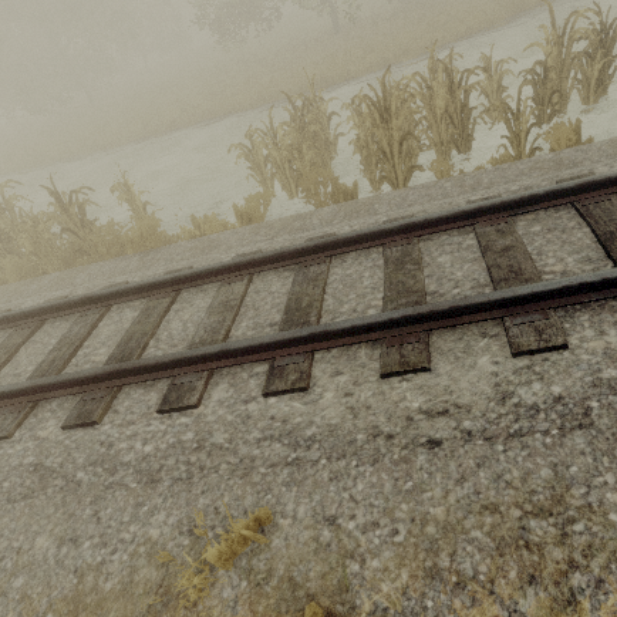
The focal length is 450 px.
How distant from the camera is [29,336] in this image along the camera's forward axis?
624 cm

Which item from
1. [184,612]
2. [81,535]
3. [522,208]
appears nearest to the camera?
[184,612]

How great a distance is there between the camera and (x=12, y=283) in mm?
8791

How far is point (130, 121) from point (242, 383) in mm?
21089

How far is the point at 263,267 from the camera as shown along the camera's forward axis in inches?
213

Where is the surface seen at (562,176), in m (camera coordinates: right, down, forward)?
(2.90, -1.51, 4.85)

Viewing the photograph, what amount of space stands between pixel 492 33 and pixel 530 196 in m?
14.3

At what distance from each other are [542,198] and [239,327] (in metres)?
3.37

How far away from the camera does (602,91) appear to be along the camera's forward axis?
7.63 metres

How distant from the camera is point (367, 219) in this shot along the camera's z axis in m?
5.69

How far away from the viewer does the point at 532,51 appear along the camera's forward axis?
40.0ft

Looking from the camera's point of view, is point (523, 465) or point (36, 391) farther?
point (36, 391)

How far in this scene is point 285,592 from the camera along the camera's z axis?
2740 millimetres

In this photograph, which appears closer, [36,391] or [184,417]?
[184,417]

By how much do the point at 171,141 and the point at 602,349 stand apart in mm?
17678

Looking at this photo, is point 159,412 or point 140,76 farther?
point 140,76

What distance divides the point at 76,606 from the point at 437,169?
20.8 ft

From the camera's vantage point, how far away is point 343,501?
2989mm

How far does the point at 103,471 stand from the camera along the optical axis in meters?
3.97

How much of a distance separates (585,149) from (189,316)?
209 inches

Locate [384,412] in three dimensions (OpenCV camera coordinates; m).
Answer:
(0.57, 0.75, 3.27)

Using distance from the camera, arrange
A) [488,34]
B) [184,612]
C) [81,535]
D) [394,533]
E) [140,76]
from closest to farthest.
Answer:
[394,533], [184,612], [81,535], [488,34], [140,76]

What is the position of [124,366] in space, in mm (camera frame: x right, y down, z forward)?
(-1681, 529, 4499)
